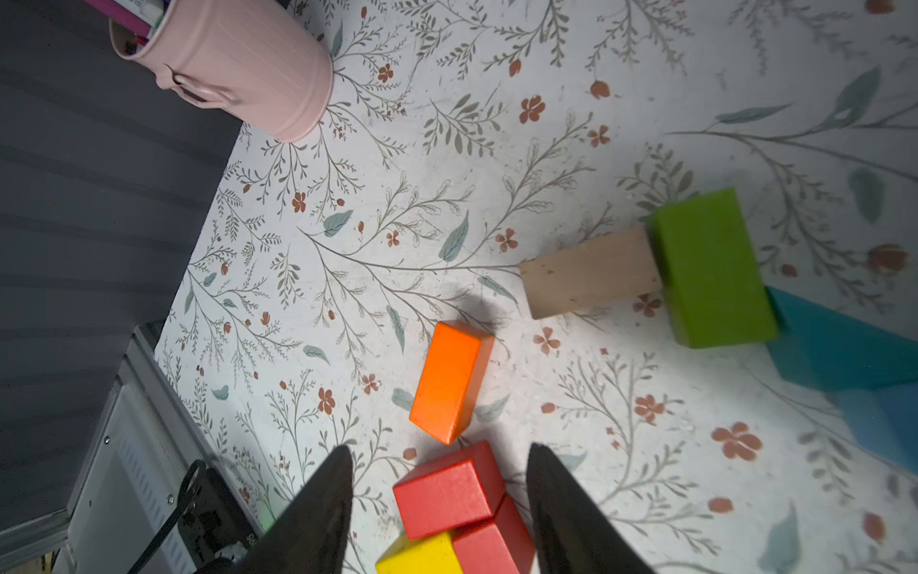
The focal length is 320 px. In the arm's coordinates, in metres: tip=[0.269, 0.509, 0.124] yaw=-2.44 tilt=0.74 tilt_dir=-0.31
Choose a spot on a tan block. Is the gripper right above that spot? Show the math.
Tan block: at (590, 271)
Spot straight below the gripper: (525, 399)
Gap right in the picture ~ 0.040 m
Gap up in the picture ~ 0.064 m
Picture right, in the arm's axes = (cos(yaw), sin(yaw)) = (cos(-2.44), sin(-2.44)) = (-0.764, -0.645)
Picture up, in the arm's axes = (-sin(yaw), cos(yaw)) = (0.645, -0.764)
Move = gap right * picture right + gap up * picture up = 0.040 * (-0.764, -0.645) + 0.064 * (0.645, -0.764) = (0.011, -0.075) m
New position = tip + move = (0.269, 0.509) + (0.011, -0.075) = (0.280, 0.434) m
Length of the move = sqrt(0.011**2 + (-0.075)**2) = 0.076 m
Lined up (within 0.02 m)? 0.076 >= 0.02, so no
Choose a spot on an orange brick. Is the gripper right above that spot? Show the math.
Orange brick: at (452, 380)
Spot straight below the gripper: (525, 399)
Gap right in the picture ~ -0.035 m
Gap up in the picture ~ 0.011 m
Picture right, in the arm's axes = (cos(yaw), sin(yaw)) = (cos(-2.44), sin(-2.44)) = (-0.764, -0.645)
Picture up, in the arm's axes = (-sin(yaw), cos(yaw)) = (0.645, -0.764)
Move = gap right * picture right + gap up * picture up = -0.035 * (-0.764, -0.645) + 0.011 * (0.645, -0.764) = (0.034, 0.014) m
New position = tip + move = (0.269, 0.509) + (0.034, 0.014) = (0.303, 0.523) m
Length of the move = sqrt(0.034**2 + 0.014**2) = 0.037 m
Lined up (within 0.02 m)? 0.037 >= 0.02, so no
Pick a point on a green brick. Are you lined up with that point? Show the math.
Green brick: at (710, 269)
Spot straight below the gripper: (525, 399)
Gap right in the picture ~ 0.086 m
Gap up in the picture ~ 0.062 m
Picture right, in the arm's axes = (cos(yaw), sin(yaw)) = (cos(-2.44), sin(-2.44)) = (-0.764, -0.645)
Picture up, in the arm's axes = (-sin(yaw), cos(yaw)) = (0.645, -0.764)
Move = gap right * picture right + gap up * picture up = 0.086 * (-0.764, -0.645) + 0.062 * (0.645, -0.764) = (-0.026, -0.103) m
New position = tip + move = (0.269, 0.509) + (-0.026, -0.103) = (0.243, 0.406) m
Length of the move = sqrt((-0.026)**2 + (-0.103)**2) = 0.106 m
Lined up (within 0.02 m)? 0.106 >= 0.02, so no
